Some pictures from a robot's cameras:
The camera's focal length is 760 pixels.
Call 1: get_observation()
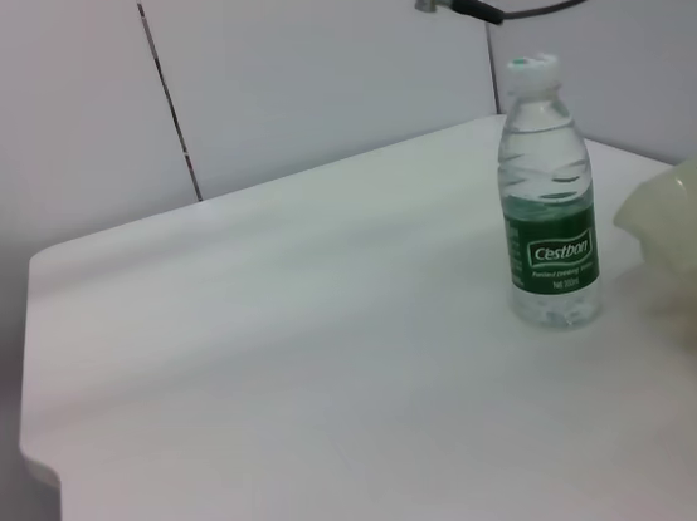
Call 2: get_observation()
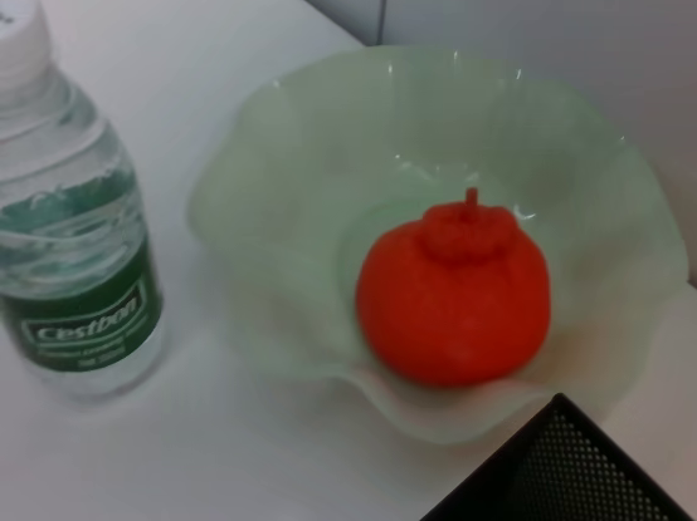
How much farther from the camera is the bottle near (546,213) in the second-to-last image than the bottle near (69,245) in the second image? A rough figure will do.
23 centimetres

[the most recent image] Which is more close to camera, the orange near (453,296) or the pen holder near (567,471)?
the pen holder

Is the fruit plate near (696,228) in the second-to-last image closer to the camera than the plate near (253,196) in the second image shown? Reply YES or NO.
NO

